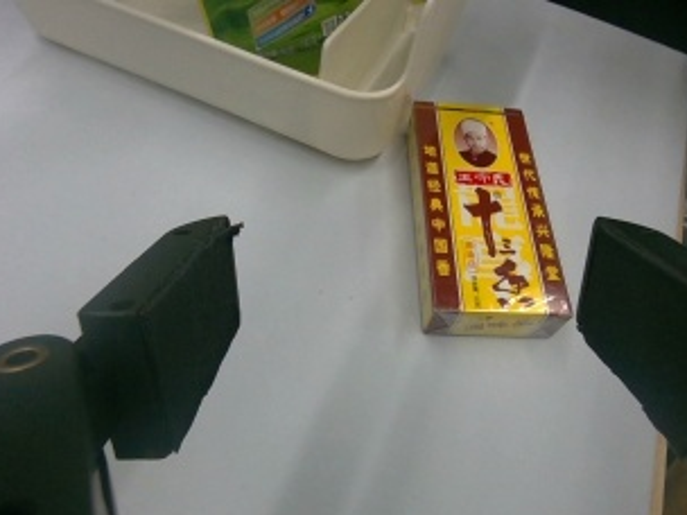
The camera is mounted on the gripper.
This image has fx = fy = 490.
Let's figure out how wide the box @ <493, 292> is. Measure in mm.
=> It's about 61 mm across.
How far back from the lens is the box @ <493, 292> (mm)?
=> It's about 200 mm away.
